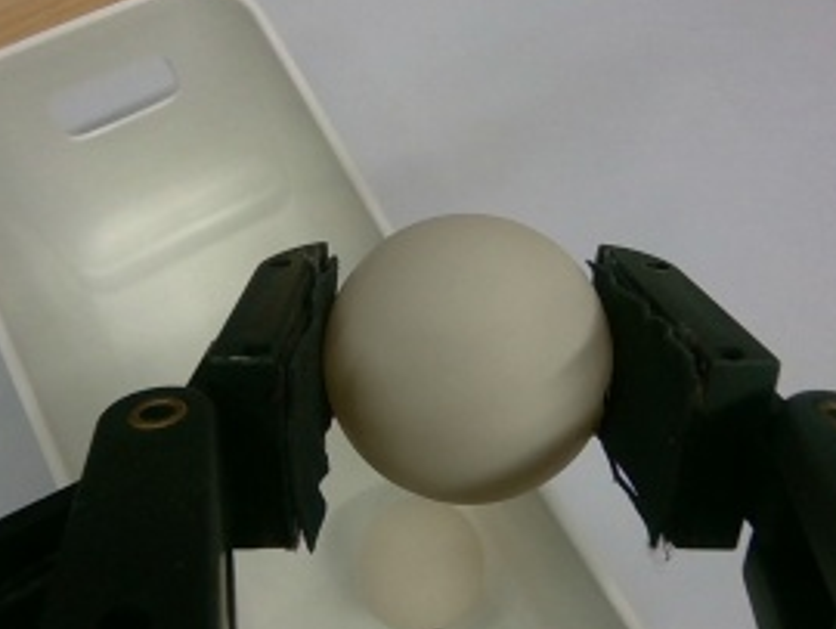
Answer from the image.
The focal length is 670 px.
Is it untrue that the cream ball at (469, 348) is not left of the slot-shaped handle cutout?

no

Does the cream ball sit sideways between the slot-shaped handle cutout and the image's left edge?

no

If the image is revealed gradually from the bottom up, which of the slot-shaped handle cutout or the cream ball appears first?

the cream ball

